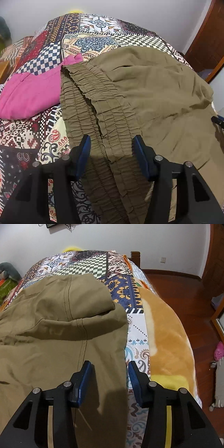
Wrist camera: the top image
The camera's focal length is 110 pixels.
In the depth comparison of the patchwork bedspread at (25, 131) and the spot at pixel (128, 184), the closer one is the spot at pixel (128, 184).
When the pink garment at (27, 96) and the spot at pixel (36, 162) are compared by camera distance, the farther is the pink garment at (27, 96).
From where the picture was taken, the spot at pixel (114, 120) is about 4.8 inches away.
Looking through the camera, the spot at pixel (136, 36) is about 14.5 inches away.
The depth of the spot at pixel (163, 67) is 8.7 inches.
